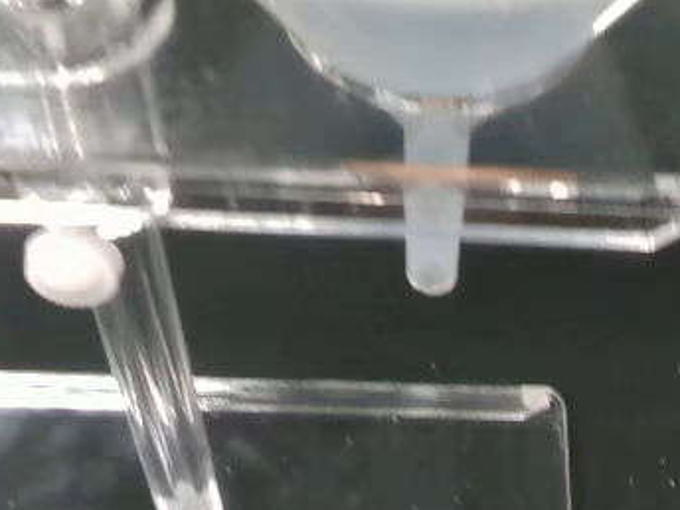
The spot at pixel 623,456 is 0 centimeters above the table.
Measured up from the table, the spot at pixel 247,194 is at 18 centimeters.
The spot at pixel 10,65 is 18 centimeters above the table.
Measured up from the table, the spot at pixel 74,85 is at 18 centimeters.
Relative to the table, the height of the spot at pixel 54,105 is 18 centimeters.
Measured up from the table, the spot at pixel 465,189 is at 18 centimeters.
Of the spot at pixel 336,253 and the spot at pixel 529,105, the spot at pixel 336,253 is lower.
